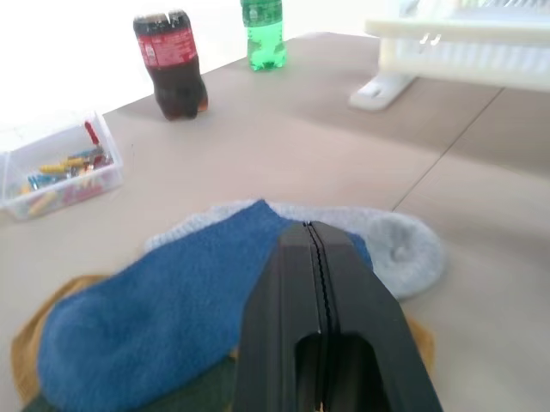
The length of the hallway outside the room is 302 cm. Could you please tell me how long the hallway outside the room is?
It is 302 cm long.

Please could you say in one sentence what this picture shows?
The picture shows a gripper above a pile of sock-like cloth items on a beige surface, with two bottles, a small plastic container and a white rack or basket in the background.

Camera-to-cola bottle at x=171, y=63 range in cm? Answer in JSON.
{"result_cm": 37.9}

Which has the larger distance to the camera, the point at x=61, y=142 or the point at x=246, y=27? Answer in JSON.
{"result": "point at x=246, y=27"}

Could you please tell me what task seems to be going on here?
The gripper appears to be reaching for a pile of socks or similar soft cloth items.

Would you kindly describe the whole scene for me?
A dark gripper is positioned over a pile of soft fabric items in blue, light grey, tan and dark green on a beige surface. Behind them are a clear plastic container of small colourful items, a dark bottle with a red label and a green bottle. Part of a white slatted rack or basket is visible at the upper right.

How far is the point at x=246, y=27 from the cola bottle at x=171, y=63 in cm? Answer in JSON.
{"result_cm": 18.9}

